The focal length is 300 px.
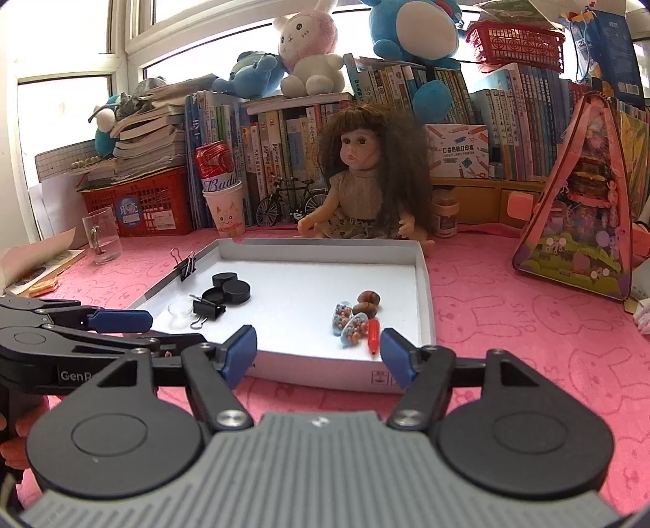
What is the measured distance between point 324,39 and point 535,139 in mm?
467

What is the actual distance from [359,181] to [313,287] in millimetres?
194

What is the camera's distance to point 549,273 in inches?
12.22

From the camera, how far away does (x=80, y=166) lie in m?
0.573

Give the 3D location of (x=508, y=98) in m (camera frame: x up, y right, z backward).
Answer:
(0.286, 0.334, -0.408)

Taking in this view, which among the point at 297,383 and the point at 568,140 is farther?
the point at 568,140

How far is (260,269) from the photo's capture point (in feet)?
1.363

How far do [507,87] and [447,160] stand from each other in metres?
0.194

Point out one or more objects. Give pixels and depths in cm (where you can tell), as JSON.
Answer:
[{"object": "shallow white tray", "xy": [423, 284]}, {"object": "black binder clip", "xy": [208, 309], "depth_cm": 30.6}, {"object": "clear small cup", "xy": [181, 309]}]

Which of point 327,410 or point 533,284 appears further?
point 533,284

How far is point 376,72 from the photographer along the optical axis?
0.500 metres

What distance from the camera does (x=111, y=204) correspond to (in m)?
0.645

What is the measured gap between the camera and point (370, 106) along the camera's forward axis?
40.0cm

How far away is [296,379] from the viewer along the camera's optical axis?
0.217 m

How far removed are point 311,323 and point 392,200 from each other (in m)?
0.235

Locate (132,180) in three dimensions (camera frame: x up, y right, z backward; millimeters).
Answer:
(180, -431, -581)

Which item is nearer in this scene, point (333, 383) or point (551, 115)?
point (333, 383)

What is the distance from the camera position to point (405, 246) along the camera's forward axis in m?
0.389
